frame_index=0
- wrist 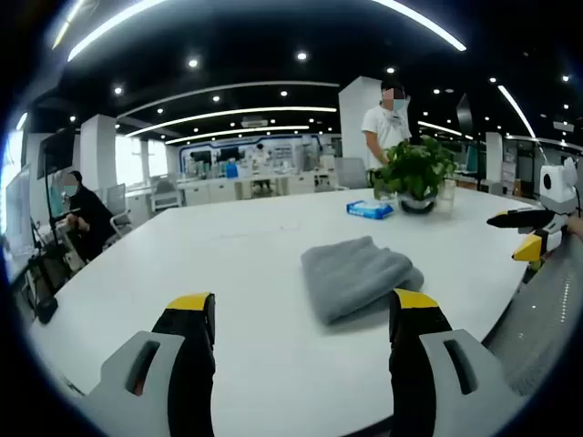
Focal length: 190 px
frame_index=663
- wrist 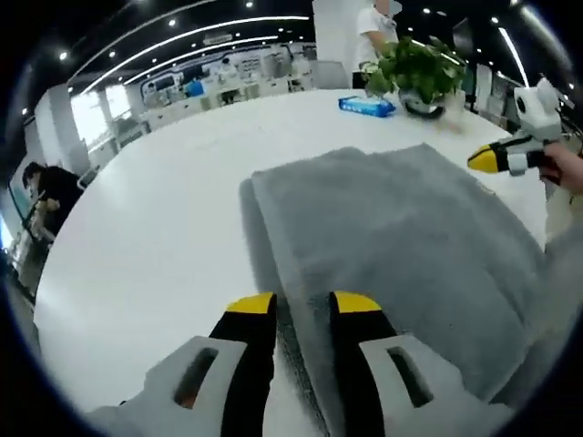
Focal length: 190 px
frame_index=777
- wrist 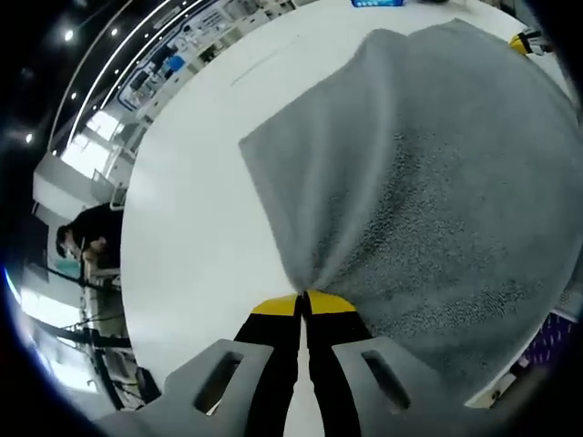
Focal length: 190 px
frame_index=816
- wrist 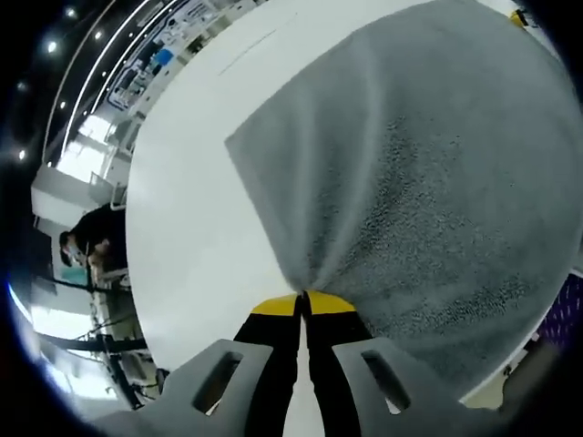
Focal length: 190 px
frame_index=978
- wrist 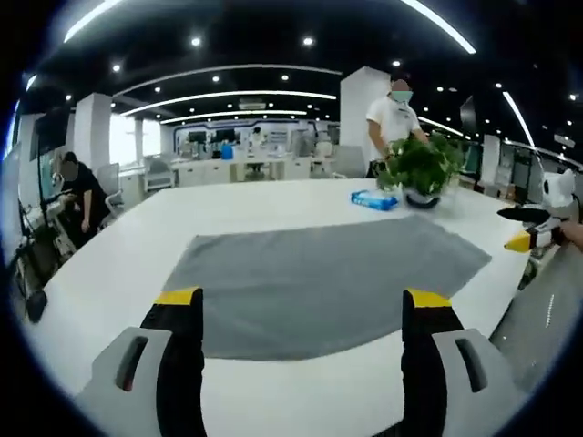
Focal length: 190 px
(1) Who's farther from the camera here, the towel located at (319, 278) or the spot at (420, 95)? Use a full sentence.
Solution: Measured from the camera, the farther of the towel located at (319, 278) and the spot at (420, 95) is the spot at (420, 95).
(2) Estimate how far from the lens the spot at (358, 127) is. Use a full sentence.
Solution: Along the camera's viewing axis, the spot at (358, 127) is 355.1 centimetres out.
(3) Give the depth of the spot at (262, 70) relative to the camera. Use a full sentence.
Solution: The image puts the spot at (262, 70) at a depth of 348.3 centimetres.
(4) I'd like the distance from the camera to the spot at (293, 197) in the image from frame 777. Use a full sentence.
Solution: The estimated depth of the spot at (293, 197) in the image from frame 777 from the camera is 16.1 centimetres.
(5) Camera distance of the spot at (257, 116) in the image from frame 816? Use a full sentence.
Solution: The distance between the lens and the spot at (257, 116) in the image from frame 816 is 20.4 centimetres.
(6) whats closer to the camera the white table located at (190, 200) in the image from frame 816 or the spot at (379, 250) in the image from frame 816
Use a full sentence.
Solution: Comparing how far the white table located at (190, 200) in the image from frame 816 and the spot at (379, 250) in the image from frame 816 are from the camera, the nearer is the spot at (379, 250) in the image from frame 816.
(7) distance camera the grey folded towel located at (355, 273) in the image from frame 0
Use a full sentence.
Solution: From where the picture was taken, the grey folded towel located at (355, 273) in the image from frame 0 is about 29.6 centimetres away.
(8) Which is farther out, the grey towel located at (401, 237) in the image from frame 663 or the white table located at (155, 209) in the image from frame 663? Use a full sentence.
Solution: As for the grey towel located at (401, 237) in the image from frame 663 and the white table located at (155, 209) in the image from frame 663, the farther away is the white table.
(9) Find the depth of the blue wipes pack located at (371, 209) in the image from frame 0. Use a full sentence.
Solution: The blue wipes pack located at (371, 209) in the image from frame 0 lies at roughly 68.3 centimetres from the camera.
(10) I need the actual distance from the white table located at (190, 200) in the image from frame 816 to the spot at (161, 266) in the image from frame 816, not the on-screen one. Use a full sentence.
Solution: The distance separating the white table located at (190, 200) in the image from frame 816 and the spot at (161, 266) in the image from frame 816 is roughly 12.4 centimetres.
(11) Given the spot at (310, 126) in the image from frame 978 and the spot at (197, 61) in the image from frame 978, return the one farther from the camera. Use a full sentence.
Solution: Comparing the spot at (197, 61) in the image from frame 978 and the spot at (310, 126) in the image from frame 978, the more distant object is the spot at (310, 126) in the image from frame 978.
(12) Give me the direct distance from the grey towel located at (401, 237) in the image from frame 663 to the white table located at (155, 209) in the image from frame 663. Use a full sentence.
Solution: The vector from the grey towel located at (401, 237) in the image from frame 663 to the white table located at (155, 209) in the image from frame 663 has a length of 32.0 centimetres.
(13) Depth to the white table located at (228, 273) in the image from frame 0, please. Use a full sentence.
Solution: The distance from the camera to the white table located at (228, 273) in the image from frame 0 comes out to 37.5 centimetres.
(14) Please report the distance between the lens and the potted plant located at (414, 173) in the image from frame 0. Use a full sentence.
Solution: Relative to the camera, the potted plant located at (414, 173) in the image from frame 0 sits at a depth of 61.4 centimetres.
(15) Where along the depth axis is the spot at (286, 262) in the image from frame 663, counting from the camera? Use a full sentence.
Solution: Seen from the camera, the spot at (286, 262) in the image from frame 663 lies at a depth of 15.5 centimetres.
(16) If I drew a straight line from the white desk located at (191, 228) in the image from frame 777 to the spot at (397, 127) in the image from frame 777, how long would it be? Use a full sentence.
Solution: As the crow flies, the white desk located at (191, 228) in the image from frame 777 to the spot at (397, 127) in the image from frame 777 is 24.3 centimetres.
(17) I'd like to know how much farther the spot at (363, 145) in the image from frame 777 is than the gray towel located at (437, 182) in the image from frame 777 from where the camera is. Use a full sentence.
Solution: Relative to the camera, the spot at (363, 145) in the image from frame 777 is deeper than the gray towel located at (437, 182) in the image from frame 777 by 3.3 centimetres.
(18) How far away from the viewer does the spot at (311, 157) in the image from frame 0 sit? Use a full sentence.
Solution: Relative to the camera, the spot at (311, 157) in the image from frame 0 sits at a depth of 369.2 centimetres.
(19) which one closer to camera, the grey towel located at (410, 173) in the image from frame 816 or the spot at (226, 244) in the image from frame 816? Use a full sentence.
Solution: Between the grey towel located at (410, 173) in the image from frame 816 and the spot at (226, 244) in the image from frame 816, the lens is nearest to the grey towel located at (410, 173) in the image from frame 816.
